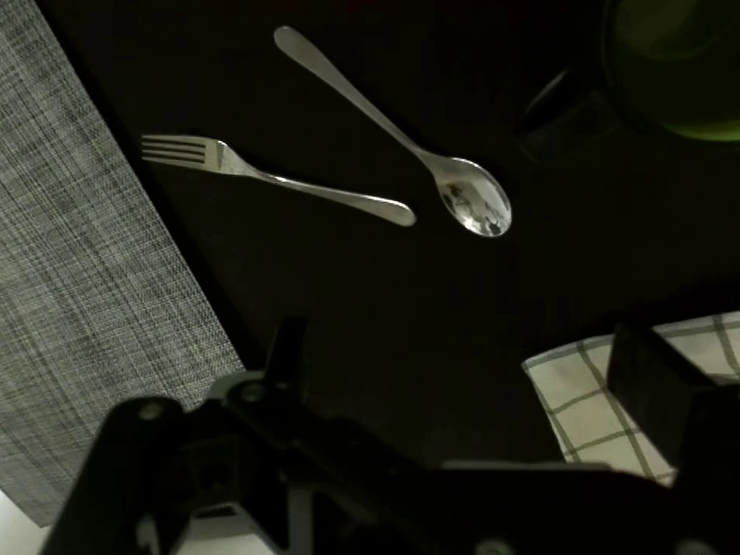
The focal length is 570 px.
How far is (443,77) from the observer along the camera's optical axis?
0.31m

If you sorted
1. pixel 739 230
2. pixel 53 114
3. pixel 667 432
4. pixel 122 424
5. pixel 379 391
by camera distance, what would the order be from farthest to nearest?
pixel 379 391 → pixel 53 114 → pixel 739 230 → pixel 667 432 → pixel 122 424

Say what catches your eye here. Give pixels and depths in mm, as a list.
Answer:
- spoon (394,130): 333 mm

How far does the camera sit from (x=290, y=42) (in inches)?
12.63

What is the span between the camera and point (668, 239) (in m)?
0.33

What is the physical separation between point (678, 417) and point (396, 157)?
24.3cm

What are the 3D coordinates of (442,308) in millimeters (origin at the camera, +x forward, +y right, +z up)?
(391, 49, -22)

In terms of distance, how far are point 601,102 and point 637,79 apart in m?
0.06

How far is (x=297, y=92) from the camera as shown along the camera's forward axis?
0.34m

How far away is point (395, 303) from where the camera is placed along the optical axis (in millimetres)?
397

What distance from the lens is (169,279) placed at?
415 mm

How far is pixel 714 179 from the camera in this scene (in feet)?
1.02

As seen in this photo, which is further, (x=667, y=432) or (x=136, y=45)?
(x=136, y=45)

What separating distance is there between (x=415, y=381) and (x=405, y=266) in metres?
0.10

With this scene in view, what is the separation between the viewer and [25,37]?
0.35 m

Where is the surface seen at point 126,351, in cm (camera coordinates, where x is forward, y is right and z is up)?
(45.2, -19.8, -6.0)

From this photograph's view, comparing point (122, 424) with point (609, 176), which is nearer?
point (122, 424)

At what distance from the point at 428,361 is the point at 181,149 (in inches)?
8.93
